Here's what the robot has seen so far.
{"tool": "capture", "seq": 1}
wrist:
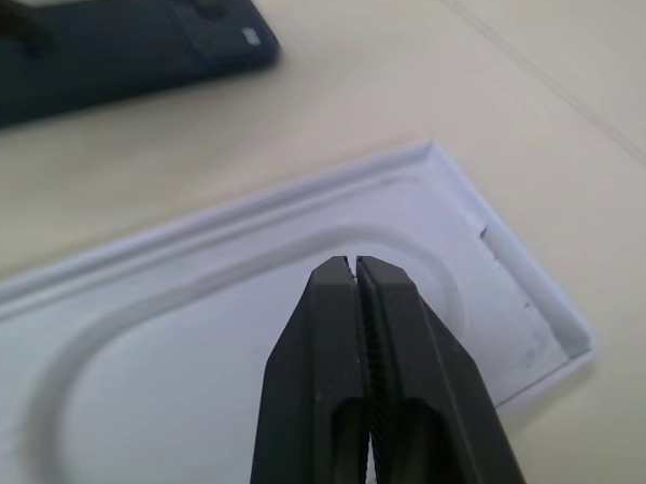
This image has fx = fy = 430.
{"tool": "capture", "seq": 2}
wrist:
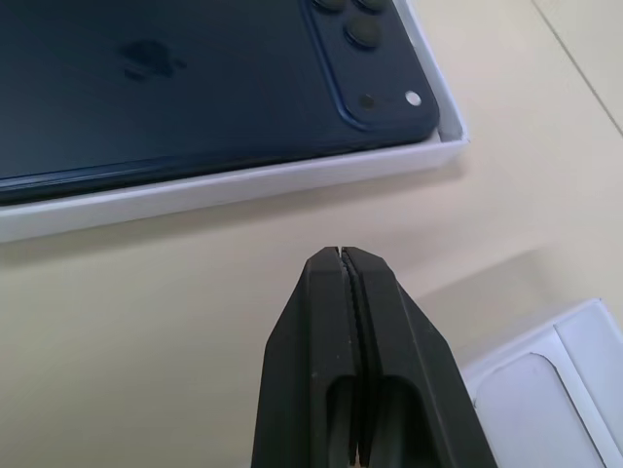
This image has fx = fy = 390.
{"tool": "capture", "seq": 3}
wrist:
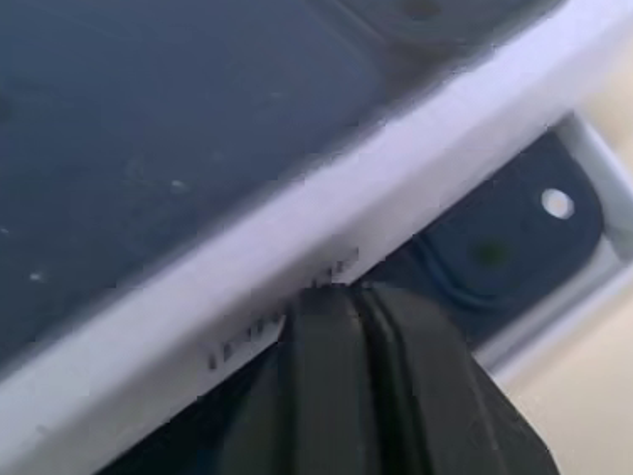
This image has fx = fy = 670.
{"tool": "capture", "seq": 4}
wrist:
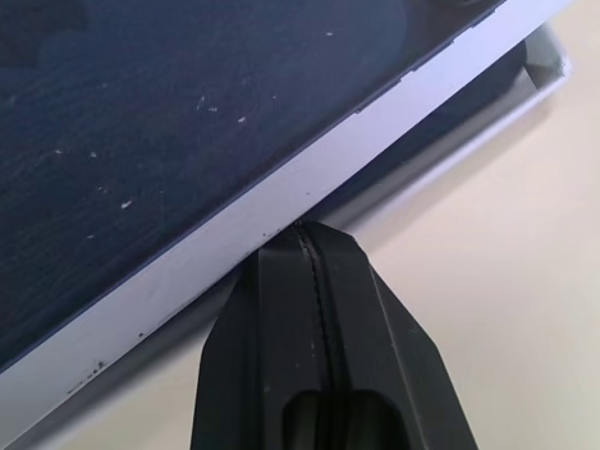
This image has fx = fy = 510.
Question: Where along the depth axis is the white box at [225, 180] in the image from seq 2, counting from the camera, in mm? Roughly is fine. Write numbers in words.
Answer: one hundred twenty-one millimetres

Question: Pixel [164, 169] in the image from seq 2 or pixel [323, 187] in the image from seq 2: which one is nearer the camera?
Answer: pixel [164, 169] in the image from seq 2

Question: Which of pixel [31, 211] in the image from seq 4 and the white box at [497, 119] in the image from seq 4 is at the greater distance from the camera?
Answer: the white box at [497, 119] in the image from seq 4

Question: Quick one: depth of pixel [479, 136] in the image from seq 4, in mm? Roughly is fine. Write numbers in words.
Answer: one hundred twenty-one millimetres

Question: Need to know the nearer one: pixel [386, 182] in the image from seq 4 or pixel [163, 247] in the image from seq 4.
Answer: pixel [163, 247] in the image from seq 4

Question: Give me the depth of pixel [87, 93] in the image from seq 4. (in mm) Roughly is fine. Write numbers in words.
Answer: seventy-one millimetres

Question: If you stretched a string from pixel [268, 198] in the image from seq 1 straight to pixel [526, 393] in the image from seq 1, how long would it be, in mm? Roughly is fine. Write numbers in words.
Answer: one hundred two millimetres

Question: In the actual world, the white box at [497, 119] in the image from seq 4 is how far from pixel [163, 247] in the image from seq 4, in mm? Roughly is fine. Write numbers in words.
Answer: eighty-six millimetres

